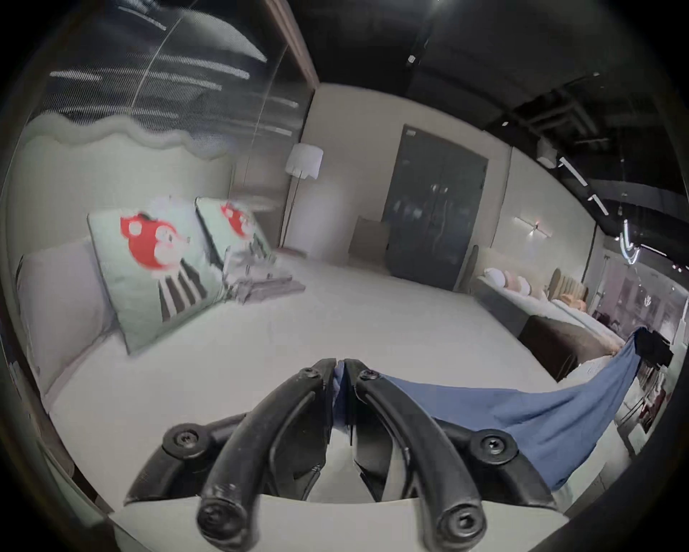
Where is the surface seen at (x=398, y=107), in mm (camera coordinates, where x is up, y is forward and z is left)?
(2425, 2217, -777)

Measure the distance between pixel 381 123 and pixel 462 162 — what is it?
1311 mm

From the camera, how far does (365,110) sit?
7.453ft

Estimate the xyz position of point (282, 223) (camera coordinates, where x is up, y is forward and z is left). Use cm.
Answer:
(72.2, 268.9, 85.7)

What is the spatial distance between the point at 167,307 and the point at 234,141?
1389 mm

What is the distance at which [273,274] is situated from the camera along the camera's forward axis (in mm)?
898

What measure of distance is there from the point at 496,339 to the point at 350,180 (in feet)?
8.238

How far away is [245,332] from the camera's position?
0.525 metres

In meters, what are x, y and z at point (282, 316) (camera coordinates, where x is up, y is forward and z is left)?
(-0.135, 0.656, 0.209)

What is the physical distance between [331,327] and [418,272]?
2591 mm

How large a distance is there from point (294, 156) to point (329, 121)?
111.9 centimetres

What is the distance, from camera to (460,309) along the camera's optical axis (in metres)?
1.098

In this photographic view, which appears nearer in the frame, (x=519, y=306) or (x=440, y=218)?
(x=519, y=306)

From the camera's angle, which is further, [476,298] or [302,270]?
[476,298]

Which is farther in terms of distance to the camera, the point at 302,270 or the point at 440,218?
the point at 440,218

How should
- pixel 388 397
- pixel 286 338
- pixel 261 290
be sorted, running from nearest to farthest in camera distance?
pixel 388 397, pixel 286 338, pixel 261 290

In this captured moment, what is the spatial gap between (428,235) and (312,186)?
1.798m

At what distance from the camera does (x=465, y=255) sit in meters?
2.834

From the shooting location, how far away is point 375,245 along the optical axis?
6.821 feet

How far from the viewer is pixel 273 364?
45.0cm

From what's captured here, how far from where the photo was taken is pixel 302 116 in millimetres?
2217

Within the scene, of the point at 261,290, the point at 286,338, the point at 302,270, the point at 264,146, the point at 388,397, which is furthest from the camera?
the point at 264,146

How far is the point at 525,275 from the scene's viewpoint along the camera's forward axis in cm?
256.2
